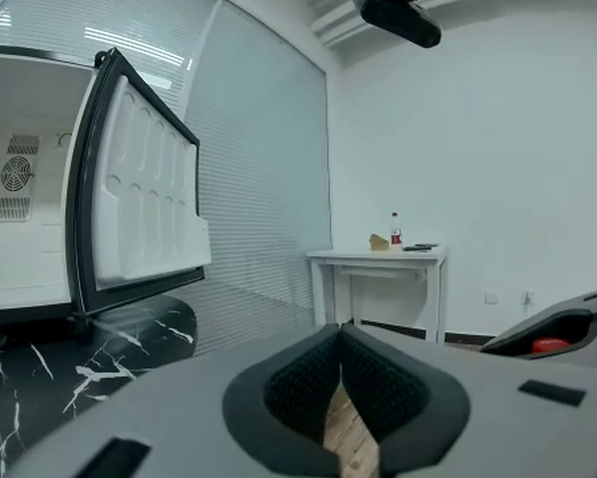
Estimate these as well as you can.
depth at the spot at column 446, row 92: 1048 mm
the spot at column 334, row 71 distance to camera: 1600 mm
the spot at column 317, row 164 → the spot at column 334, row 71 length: 1121 mm
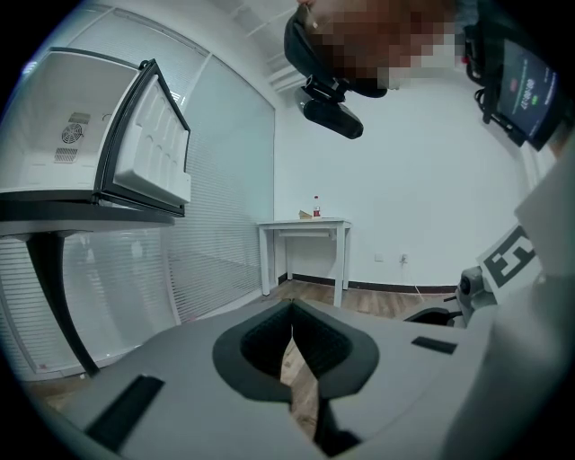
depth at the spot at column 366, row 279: 1305 mm
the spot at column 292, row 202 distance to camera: 1674 mm
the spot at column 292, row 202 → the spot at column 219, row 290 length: 1237 mm
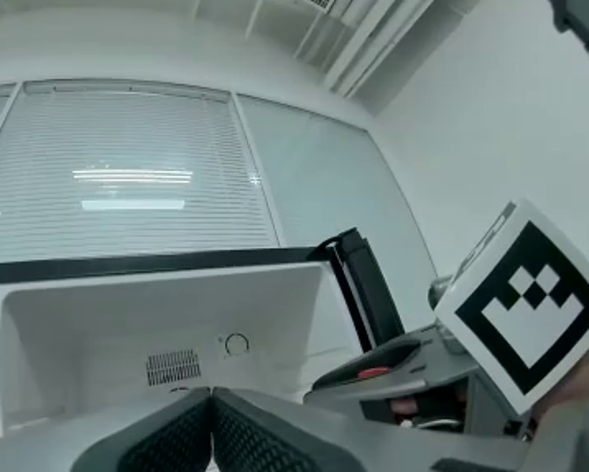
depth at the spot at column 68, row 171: 632 mm
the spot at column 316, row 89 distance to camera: 1850 mm
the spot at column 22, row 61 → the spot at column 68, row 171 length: 950 mm
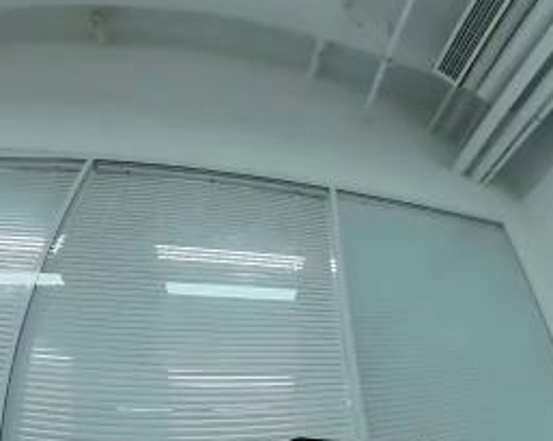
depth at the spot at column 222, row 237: 1370 mm
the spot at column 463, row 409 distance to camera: 910 mm
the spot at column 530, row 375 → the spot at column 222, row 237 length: 1443 mm
